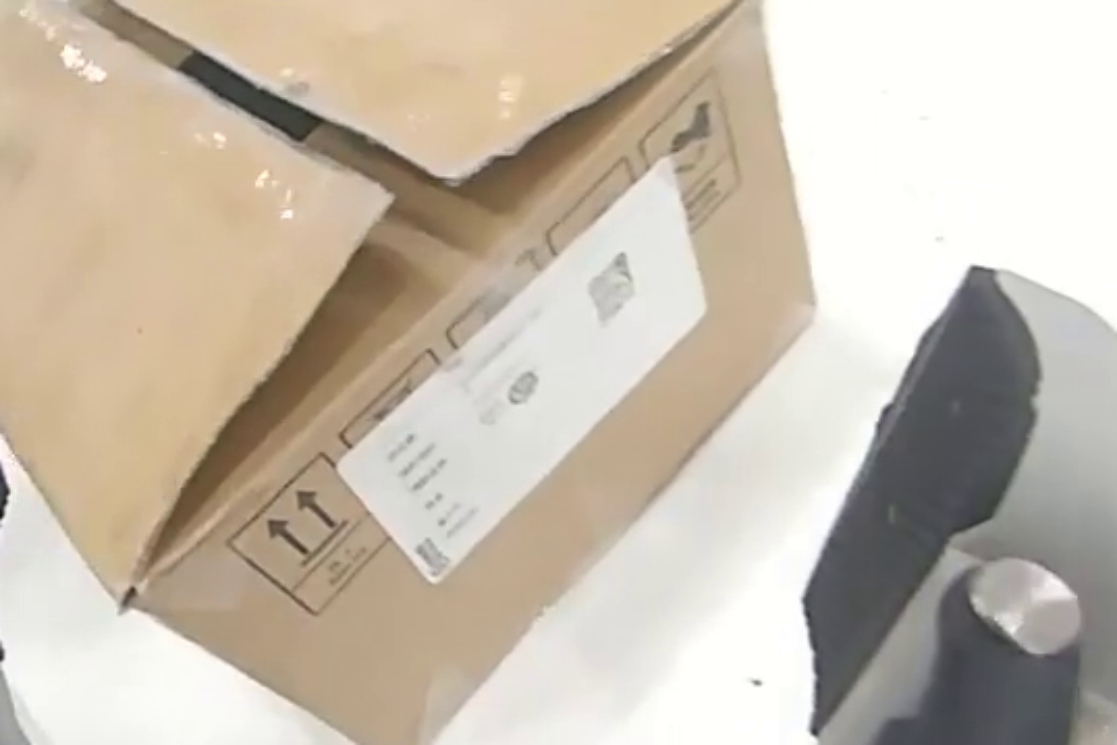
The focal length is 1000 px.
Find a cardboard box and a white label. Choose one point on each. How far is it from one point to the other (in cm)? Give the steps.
Cardboard box: pixel (466, 142), depth ~ 26.9 cm
White label: pixel (586, 333), depth ~ 29.2 cm
Difference across the image ~ 6.4 cm
Depth difference = 29.2 - 26.9 = 2.3 cm
Total distance = sqrt(difference across the image**2 + depth difference**2) = sqrt(6.4**2 + 2.3**2) = 6.8 cm
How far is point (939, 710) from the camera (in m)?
0.071
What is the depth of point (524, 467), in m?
0.302
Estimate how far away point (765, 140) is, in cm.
30.7
